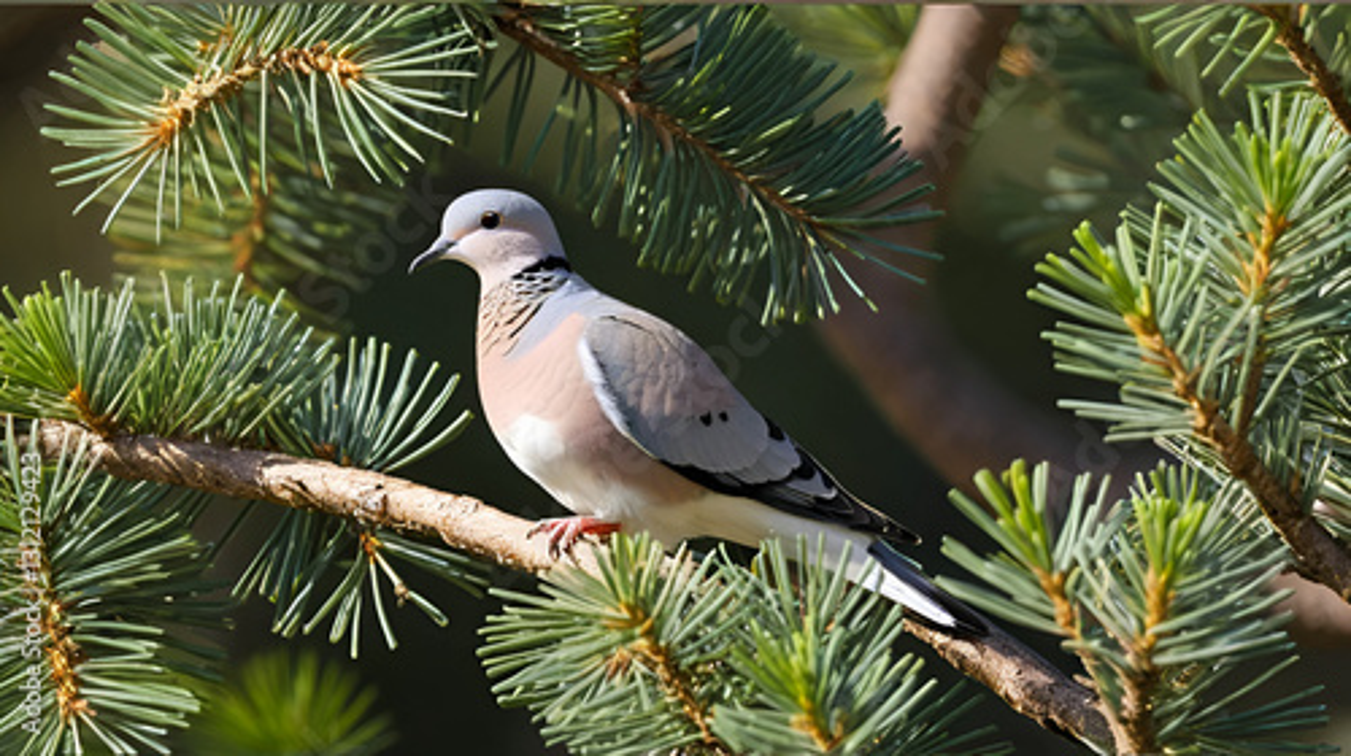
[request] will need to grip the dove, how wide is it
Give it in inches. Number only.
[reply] 4.2
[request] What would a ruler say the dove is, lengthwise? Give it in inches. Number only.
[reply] 11.4
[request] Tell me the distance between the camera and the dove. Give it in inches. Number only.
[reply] 37.2
